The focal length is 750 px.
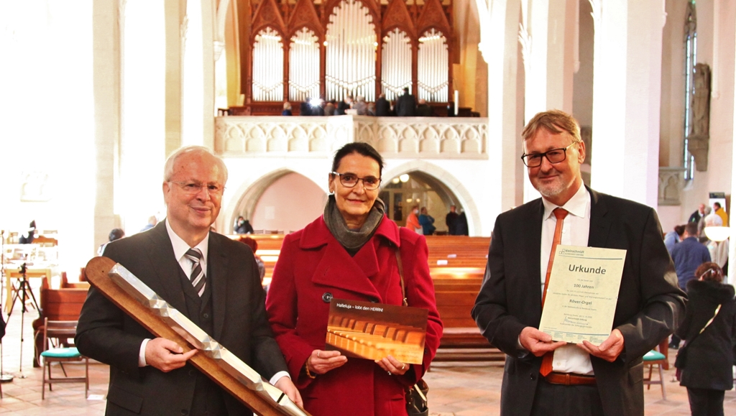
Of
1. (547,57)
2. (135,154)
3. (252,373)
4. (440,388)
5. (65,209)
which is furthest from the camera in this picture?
(135,154)

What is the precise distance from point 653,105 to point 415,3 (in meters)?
17.0

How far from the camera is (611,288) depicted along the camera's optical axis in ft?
7.27

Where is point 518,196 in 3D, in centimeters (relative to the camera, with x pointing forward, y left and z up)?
(1877, -375, 29)

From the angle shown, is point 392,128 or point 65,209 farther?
point 392,128

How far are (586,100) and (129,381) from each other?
22.1 meters

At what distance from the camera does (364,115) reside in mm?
20172

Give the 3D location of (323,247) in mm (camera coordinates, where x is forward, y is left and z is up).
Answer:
(2504, 147, -131)

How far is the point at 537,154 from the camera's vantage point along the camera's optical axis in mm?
2322

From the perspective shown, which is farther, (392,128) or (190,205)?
(392,128)

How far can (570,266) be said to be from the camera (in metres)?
2.26

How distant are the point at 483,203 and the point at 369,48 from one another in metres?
6.61

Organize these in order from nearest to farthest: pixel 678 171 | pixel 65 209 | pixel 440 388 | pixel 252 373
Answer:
pixel 252 373 < pixel 440 388 < pixel 65 209 < pixel 678 171

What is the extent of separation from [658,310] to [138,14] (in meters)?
15.9

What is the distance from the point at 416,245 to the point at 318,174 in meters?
17.7

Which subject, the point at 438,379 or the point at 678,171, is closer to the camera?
the point at 438,379

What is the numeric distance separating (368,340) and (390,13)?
22.0m

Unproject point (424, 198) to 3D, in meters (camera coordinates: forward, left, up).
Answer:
(23.34, -1.75, 0.29)

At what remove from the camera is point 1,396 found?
5891mm

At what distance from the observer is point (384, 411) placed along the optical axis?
7.86 feet

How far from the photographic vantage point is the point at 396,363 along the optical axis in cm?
230

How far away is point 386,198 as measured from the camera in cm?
2339

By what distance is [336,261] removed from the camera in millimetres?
2445
